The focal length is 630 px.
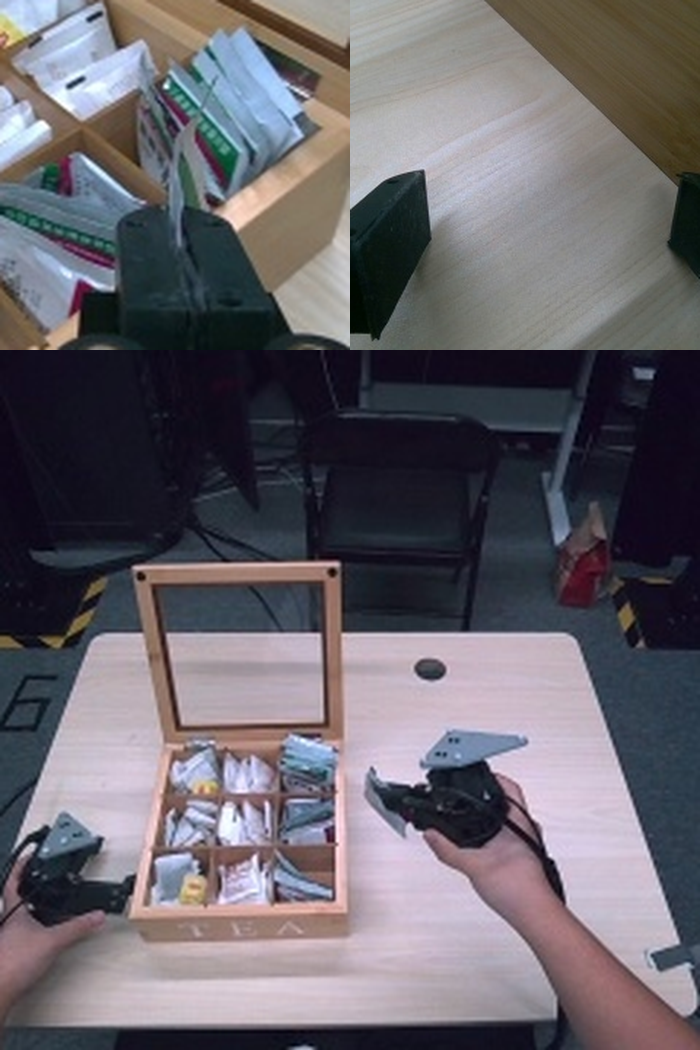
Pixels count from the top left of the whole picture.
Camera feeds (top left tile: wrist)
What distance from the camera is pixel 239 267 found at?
8.8 cm

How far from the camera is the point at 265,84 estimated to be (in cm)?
25.1

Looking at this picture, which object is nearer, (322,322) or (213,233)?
(213,233)

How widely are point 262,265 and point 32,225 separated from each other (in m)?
0.10

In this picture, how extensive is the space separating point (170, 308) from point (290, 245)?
0.654ft

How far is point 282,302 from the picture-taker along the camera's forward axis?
0.28 meters

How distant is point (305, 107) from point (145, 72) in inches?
2.65

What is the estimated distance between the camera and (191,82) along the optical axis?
0.26 meters

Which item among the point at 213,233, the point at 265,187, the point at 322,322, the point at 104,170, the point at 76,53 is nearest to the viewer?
the point at 213,233

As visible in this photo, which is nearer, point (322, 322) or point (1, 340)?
point (1, 340)

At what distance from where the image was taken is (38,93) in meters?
0.27

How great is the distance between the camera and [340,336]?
274 millimetres

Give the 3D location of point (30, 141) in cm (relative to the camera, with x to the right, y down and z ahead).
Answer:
(-6.0, -1.3, 25.4)

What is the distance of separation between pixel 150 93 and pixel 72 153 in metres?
0.04

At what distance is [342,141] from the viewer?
0.25 m

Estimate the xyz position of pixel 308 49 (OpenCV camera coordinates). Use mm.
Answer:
(54, -51, 268)

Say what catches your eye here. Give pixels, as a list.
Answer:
- sachet (179, 204)

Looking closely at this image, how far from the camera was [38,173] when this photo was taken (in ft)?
0.78
